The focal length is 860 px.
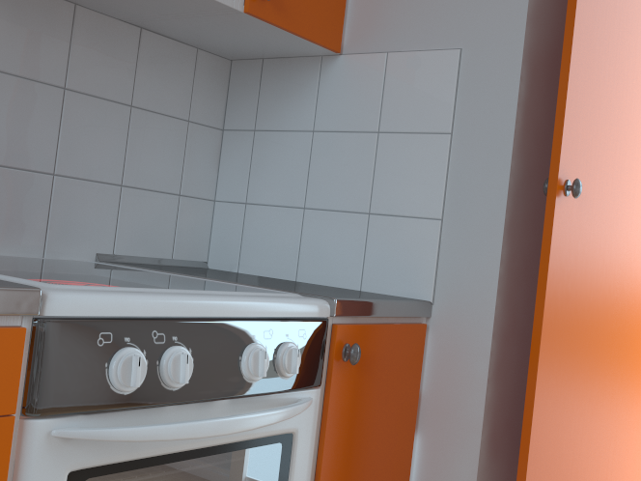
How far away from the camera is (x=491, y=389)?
1771 mm

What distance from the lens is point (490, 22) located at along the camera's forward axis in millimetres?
1803

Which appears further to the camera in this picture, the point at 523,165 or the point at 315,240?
the point at 315,240

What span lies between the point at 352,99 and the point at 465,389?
711 millimetres

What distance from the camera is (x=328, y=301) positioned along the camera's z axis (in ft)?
5.09

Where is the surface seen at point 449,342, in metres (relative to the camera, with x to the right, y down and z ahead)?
(0.27, 0.21, 1.81)

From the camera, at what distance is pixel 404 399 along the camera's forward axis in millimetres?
1773

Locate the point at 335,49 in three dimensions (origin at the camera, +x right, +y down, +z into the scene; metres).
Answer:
(0.04, -0.45, 2.00)

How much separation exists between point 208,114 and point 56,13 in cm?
50

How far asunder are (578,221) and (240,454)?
33.6 inches

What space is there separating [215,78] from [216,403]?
1111 millimetres

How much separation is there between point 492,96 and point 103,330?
1019mm

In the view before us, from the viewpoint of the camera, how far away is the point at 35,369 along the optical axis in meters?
1.05

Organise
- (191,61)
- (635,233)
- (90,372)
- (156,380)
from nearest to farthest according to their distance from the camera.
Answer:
1. (90,372)
2. (156,380)
3. (635,233)
4. (191,61)

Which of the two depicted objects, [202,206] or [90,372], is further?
[202,206]

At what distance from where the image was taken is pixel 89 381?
1.10 m

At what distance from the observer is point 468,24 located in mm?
1834

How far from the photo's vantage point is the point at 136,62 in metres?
1.99

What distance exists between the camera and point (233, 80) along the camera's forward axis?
222 cm

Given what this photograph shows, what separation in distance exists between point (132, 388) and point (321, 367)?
458 mm

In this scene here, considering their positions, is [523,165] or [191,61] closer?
[523,165]

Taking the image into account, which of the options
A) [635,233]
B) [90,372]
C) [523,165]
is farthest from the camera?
[635,233]

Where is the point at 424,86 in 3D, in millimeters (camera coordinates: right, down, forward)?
(230, -341, 1883)
